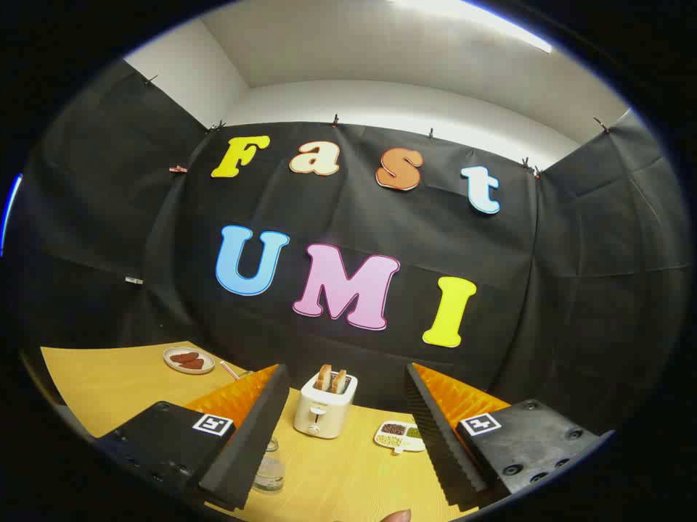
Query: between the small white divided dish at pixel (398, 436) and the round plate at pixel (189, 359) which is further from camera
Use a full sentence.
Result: In this photo, of the small white divided dish at pixel (398, 436) and the round plate at pixel (189, 359), the more distant one is the round plate.
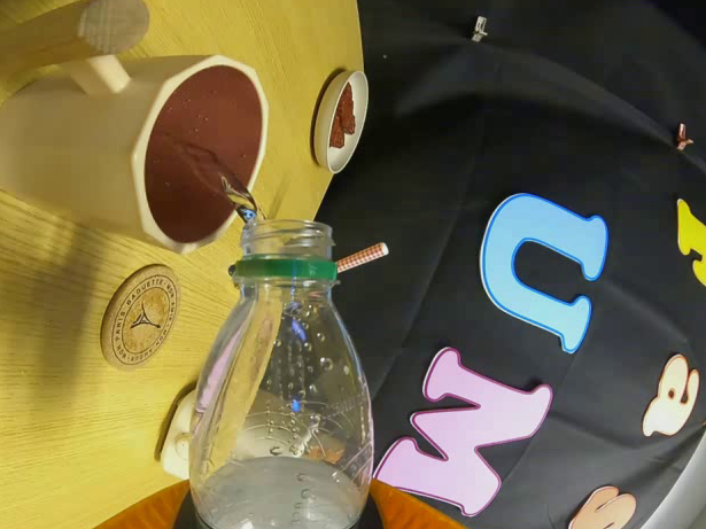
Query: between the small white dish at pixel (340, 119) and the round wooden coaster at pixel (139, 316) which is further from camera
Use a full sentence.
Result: In this photo, of the small white dish at pixel (340, 119) and the round wooden coaster at pixel (139, 316), the more distant one is the small white dish.
